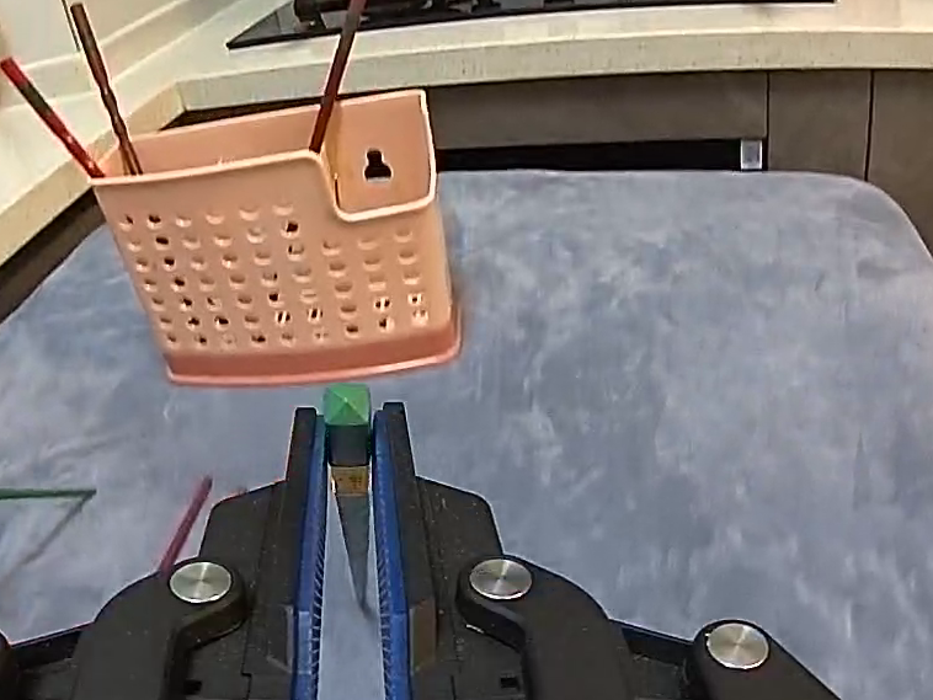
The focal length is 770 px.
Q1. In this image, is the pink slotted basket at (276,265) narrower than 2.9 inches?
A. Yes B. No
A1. B

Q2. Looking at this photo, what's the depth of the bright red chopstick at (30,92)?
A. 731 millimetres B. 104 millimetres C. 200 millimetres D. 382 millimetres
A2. D

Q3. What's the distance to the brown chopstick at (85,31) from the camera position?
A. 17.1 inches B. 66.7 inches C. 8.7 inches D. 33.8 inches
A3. A

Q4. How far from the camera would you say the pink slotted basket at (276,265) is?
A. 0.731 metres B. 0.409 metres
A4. B

